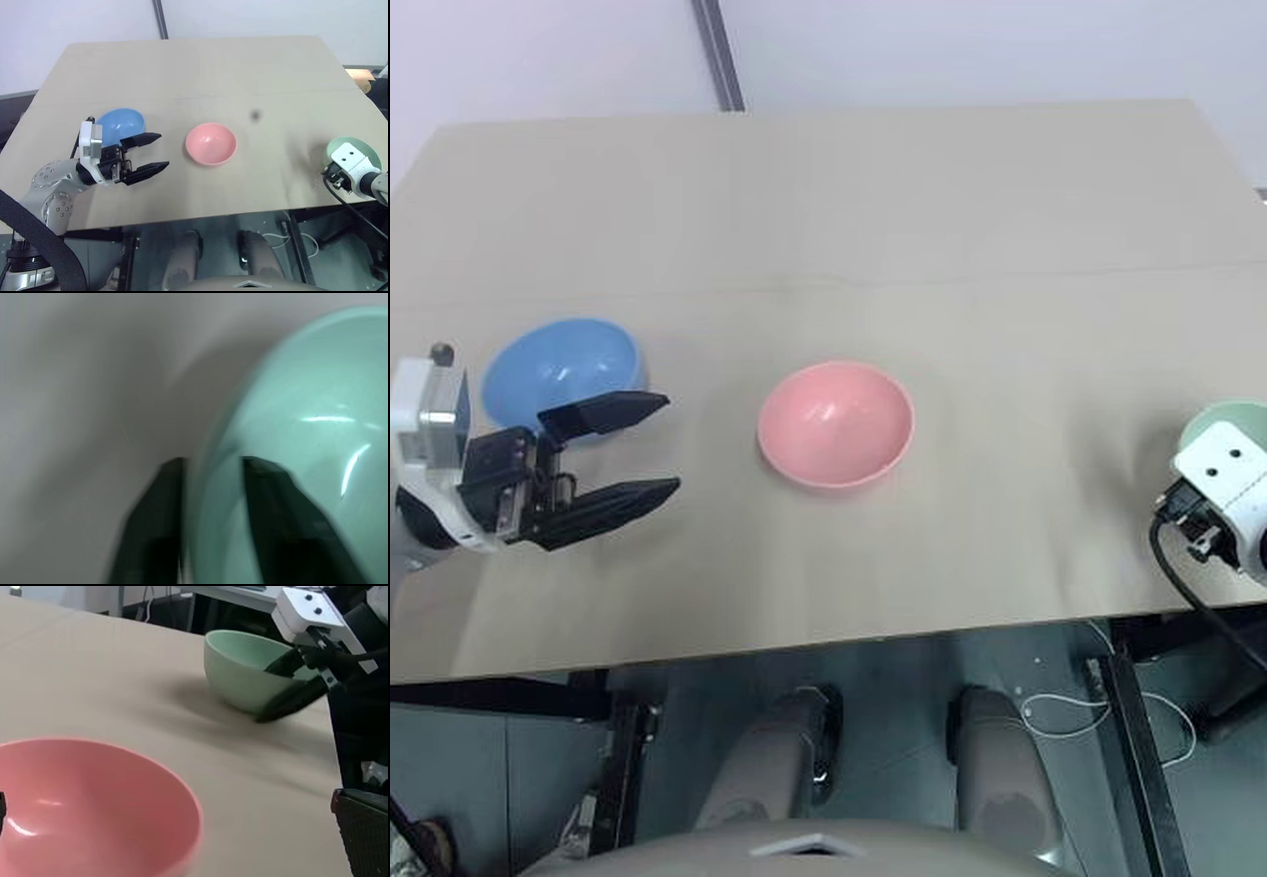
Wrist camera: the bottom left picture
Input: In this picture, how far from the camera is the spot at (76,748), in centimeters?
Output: It's roughly 28.0 centimeters from the lens.
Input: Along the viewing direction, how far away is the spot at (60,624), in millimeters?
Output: The depth is 686 millimeters.
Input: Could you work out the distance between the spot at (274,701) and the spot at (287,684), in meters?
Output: Straight line: 0.022 meters.
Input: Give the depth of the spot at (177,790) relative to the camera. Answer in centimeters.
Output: The depth is 25.7 centimeters.
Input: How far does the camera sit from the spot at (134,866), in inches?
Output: It's 9.9 inches away.
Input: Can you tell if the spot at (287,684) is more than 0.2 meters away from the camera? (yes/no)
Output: yes
